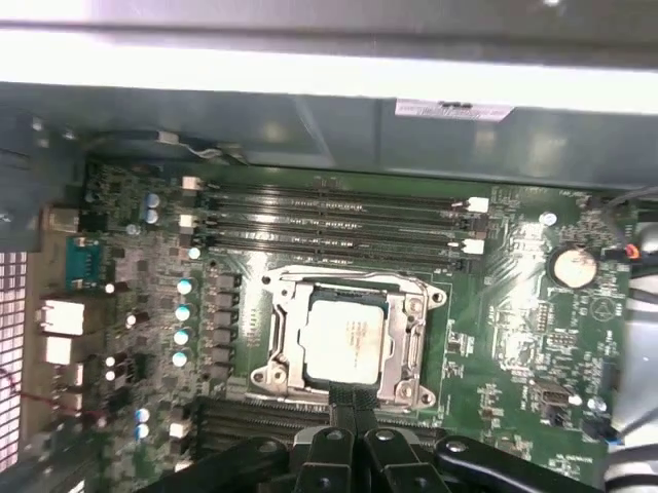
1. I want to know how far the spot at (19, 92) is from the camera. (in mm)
134 millimeters
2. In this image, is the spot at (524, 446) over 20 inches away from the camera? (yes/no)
no
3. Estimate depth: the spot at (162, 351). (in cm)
24 centimeters
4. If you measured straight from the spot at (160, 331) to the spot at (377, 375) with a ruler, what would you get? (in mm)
128 millimeters
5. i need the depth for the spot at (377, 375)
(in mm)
219 millimeters
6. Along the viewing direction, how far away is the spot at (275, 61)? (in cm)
7 centimeters
